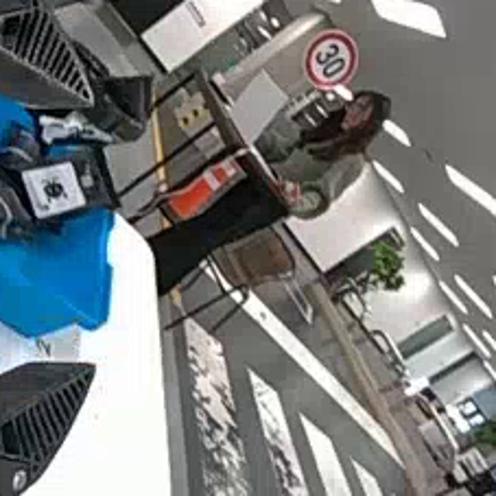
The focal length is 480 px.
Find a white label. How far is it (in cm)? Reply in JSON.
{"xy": [51, 182], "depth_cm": 55.5}
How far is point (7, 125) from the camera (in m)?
0.601
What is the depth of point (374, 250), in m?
7.575
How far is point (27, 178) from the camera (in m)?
0.533
